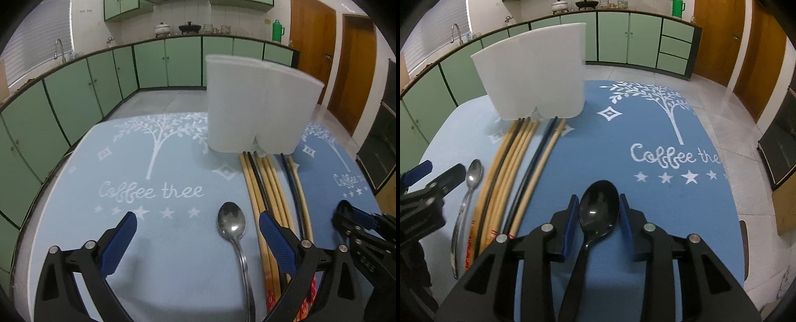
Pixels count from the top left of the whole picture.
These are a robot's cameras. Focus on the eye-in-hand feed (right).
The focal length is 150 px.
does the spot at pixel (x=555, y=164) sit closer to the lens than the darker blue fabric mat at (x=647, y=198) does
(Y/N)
N

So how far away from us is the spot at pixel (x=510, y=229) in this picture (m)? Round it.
It's 0.11 meters away.

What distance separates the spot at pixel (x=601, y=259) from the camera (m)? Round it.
Depth: 0.10 meters.

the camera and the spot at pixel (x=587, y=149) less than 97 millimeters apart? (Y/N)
N

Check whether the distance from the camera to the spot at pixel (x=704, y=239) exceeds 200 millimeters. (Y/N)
N

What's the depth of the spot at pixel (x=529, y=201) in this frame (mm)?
129 millimeters.

